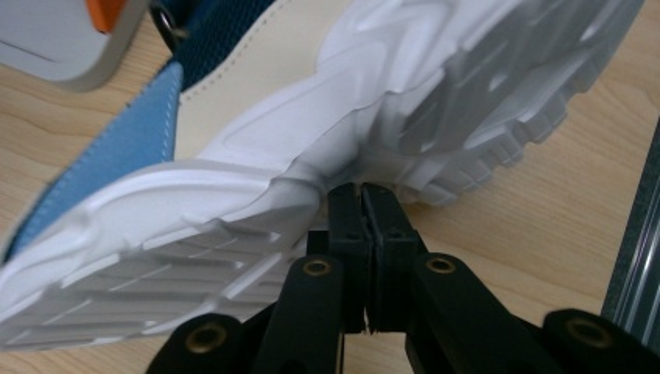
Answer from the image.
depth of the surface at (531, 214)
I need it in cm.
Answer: roughly 16.0 cm
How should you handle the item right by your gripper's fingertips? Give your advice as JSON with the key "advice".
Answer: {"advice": "Open the fingers, grip a firm edge of the shoe with moderate force, and lift it slowly so it doesn't twist or slip."}
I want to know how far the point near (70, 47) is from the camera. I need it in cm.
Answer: roughly 16.7 cm
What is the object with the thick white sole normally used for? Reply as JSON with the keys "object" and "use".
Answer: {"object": "shoe", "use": "worn on the foot for walking or exercise"}
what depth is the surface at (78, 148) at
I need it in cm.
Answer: roughly 16.8 cm
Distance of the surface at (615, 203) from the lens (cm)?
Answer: roughly 16.0 cm
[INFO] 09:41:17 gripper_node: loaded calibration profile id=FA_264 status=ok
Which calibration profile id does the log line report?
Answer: The log line reports calibration profile id FA_264.
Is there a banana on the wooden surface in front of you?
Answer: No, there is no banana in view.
